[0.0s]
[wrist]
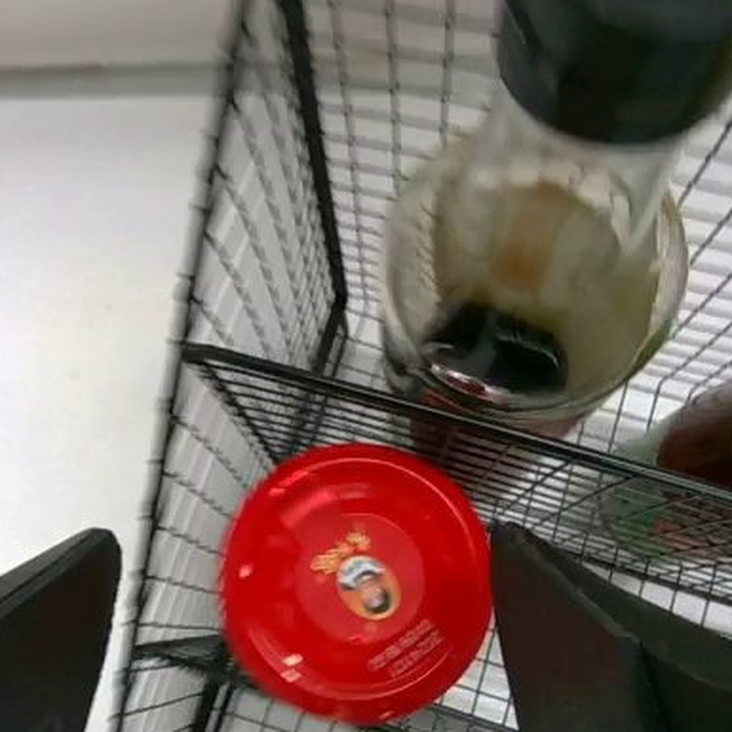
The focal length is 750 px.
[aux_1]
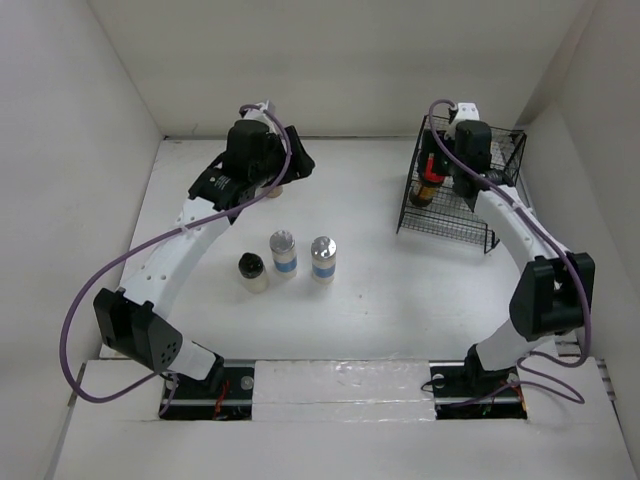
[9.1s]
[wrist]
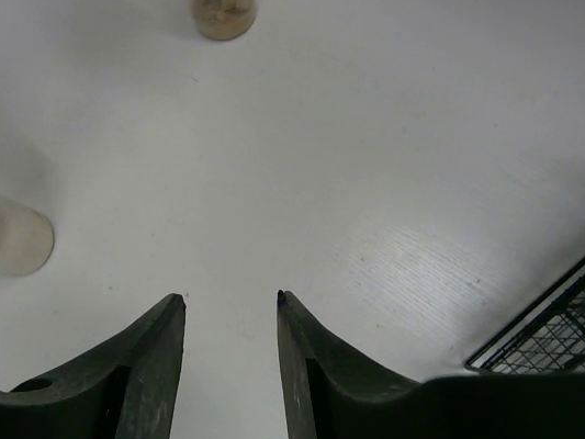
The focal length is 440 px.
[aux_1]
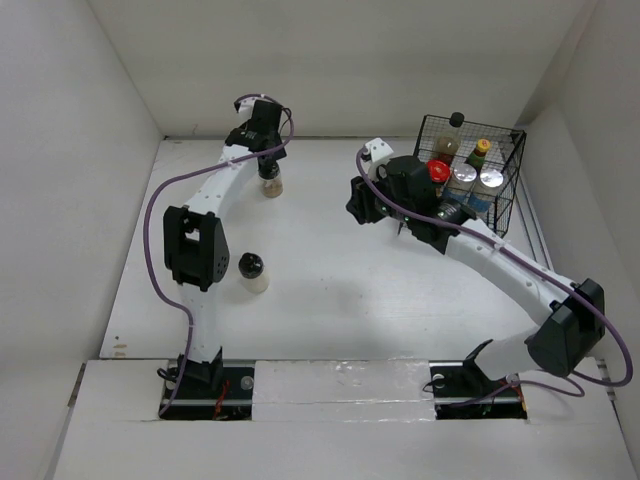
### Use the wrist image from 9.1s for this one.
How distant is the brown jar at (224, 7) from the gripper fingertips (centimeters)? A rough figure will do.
Something like 33cm.

